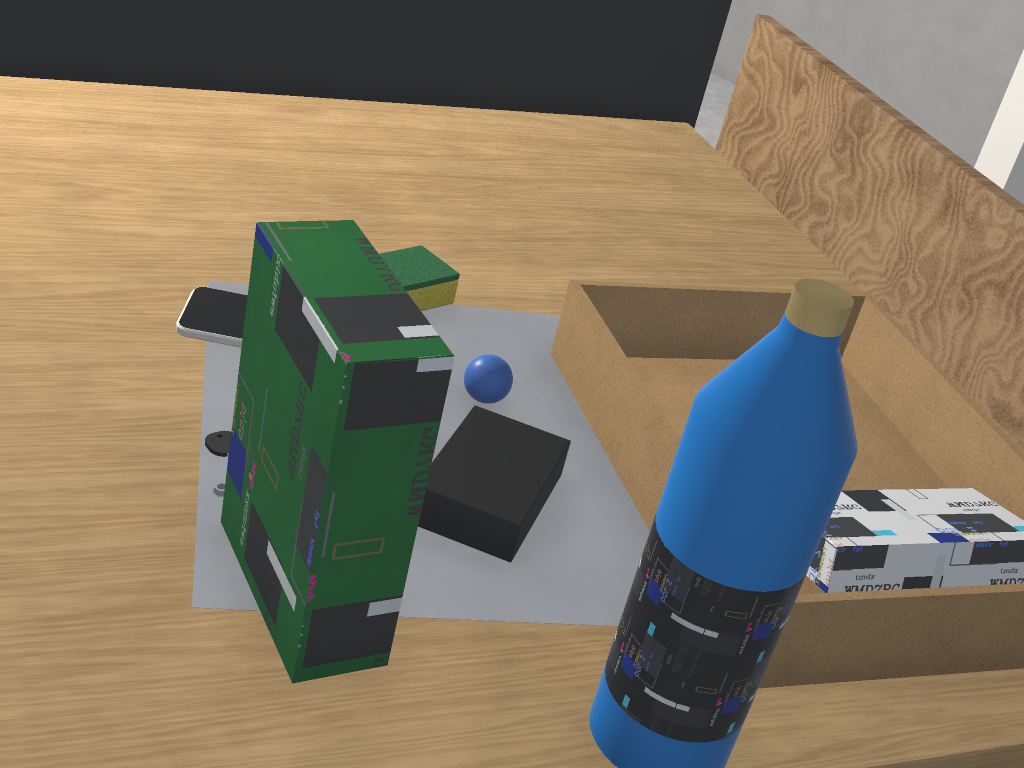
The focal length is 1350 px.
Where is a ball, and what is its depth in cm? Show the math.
Pixel: (488, 378)
Edge pixels: (464, 379), (512, 379)
Apparent size = 512 − 464 = 48 px
True size ≈ 3.8 cm
Depth = focal length × true size ÷ apparent size = 1350 × 3.8 ÷ 48 = 106.9 cm
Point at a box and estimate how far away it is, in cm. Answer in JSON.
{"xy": [918, 541], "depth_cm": 95.0}
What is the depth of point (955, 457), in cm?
112.3
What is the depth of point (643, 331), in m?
1.192
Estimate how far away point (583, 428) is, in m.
1.097
